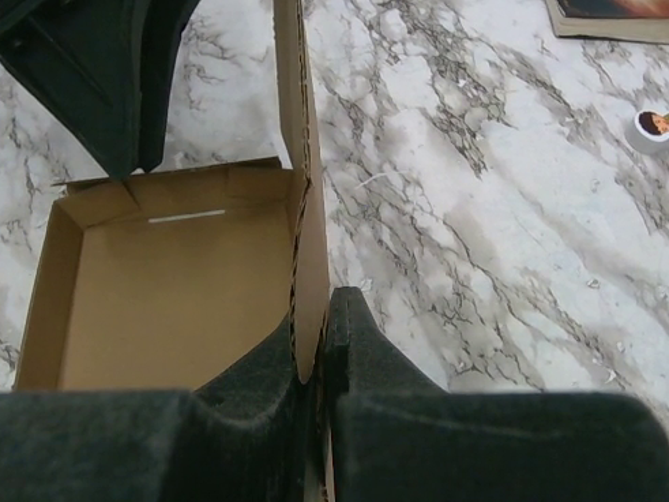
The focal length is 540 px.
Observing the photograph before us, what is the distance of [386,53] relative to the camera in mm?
428

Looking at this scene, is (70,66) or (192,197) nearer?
(70,66)

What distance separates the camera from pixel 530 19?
1.487ft

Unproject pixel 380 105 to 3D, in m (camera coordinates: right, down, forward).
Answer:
(0.035, -0.110, 0.401)

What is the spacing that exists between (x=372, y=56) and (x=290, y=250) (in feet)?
0.64

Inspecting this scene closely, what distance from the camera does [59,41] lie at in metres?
0.24

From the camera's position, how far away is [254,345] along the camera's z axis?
288 mm

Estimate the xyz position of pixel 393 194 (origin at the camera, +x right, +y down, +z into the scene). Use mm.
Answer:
(40, -39, 363)

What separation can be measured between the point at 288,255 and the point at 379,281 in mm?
58

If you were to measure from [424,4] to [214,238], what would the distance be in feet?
0.94

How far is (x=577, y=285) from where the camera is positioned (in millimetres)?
333

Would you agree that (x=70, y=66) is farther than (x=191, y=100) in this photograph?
No

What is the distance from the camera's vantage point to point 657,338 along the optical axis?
31.8 centimetres

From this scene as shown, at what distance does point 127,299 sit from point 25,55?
0.13 meters

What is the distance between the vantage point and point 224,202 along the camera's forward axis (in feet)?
1.12

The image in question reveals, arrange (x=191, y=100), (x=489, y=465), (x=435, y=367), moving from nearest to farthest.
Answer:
(x=489, y=465) < (x=435, y=367) < (x=191, y=100)

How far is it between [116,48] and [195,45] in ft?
0.65

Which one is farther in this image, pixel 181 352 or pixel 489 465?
pixel 181 352

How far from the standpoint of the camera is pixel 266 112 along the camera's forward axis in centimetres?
39.5

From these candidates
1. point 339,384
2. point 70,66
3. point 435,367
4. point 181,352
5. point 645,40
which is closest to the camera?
point 339,384

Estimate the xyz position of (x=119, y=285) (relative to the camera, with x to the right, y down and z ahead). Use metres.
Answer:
(-0.122, 0.020, 0.311)

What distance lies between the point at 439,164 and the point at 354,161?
0.06m

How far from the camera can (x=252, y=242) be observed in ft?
1.07
